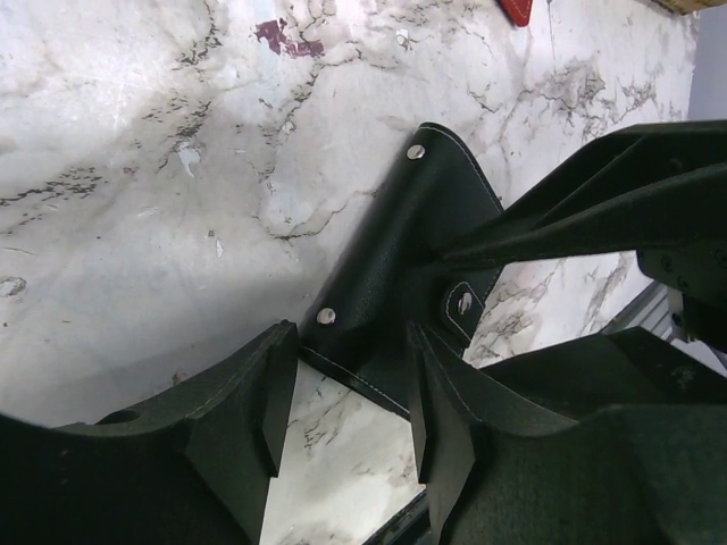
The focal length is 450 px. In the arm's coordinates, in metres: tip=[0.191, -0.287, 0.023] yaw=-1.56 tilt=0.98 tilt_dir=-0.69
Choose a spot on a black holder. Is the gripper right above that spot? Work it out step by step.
Black holder: pixel (390, 283)
Going straight down, the gripper lands at: (342, 332)
Gap right in the image ≈ 0.022 m
Gap up in the image ≈ 0.015 m
Image right, in the arm's axes = (cos(yaw), sin(yaw)) = (cos(-1.56), sin(-1.56)) = (0.011, -1.000)
Image up, in the arm's axes = (-sin(yaw), cos(yaw)) = (1.000, 0.011)
Move = gap right × image right + gap up × image up = 0.022 × (0.011, -1.000) + 0.015 × (1.000, 0.011) = (0.015, -0.022) m
Goal = tip + move = (0.191, -0.287) + (0.015, -0.022) = (0.206, -0.309) m
Length of the move = √(0.015² + (-0.022)²) = 0.027 m
Lined up (within 0.02 m)? 0.027 ≥ 0.02, so no
